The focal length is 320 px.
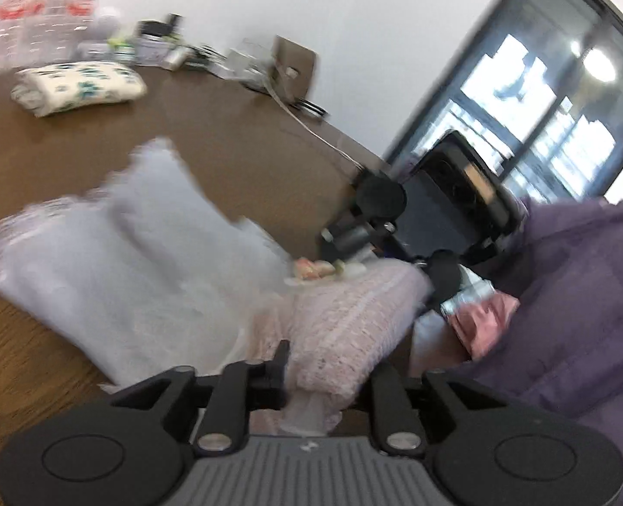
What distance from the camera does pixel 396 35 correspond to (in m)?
1.301

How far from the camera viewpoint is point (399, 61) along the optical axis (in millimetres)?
1395

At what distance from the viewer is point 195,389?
0.086 metres

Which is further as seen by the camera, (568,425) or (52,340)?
(52,340)

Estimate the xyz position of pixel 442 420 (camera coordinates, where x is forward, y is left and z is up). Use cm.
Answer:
(6.9, -3.3, -4.2)

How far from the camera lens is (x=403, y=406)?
0.072 meters

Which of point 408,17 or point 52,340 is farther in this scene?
point 408,17

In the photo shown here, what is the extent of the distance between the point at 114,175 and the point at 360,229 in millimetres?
247

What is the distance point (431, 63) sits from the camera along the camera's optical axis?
55.47 inches

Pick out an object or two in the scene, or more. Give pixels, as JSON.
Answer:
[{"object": "purple sleeve", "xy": [583, 304]}, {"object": "white tulle skirt", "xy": [111, 256]}, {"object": "pale pink knitted garment", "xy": [349, 321]}]

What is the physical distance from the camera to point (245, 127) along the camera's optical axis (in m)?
0.560

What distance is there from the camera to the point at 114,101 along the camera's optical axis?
377 millimetres

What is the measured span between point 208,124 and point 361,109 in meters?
1.271

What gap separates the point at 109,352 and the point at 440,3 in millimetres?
1820

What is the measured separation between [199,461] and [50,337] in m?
0.162

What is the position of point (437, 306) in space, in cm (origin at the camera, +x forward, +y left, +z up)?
(24.5, -10.1, -4.2)

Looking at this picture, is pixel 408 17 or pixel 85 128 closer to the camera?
pixel 85 128

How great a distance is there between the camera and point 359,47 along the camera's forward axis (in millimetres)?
1336
